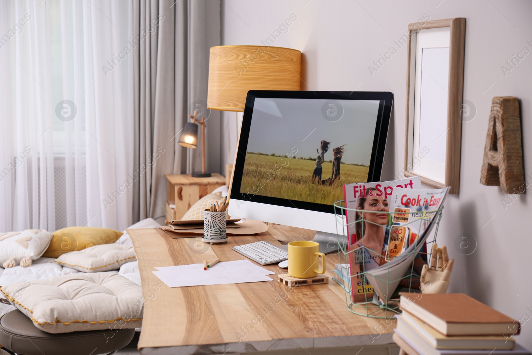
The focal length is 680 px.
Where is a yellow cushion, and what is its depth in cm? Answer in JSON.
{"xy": [79, 239], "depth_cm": 327.5}
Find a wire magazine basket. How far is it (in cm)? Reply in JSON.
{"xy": [395, 267], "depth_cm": 173.0}
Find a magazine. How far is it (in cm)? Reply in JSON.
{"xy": [354, 245], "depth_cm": 177.7}
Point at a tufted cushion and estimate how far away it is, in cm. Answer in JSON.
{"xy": [98, 258], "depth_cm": 306.8}
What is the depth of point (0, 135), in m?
4.153
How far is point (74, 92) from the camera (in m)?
4.245
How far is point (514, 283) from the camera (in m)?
1.654
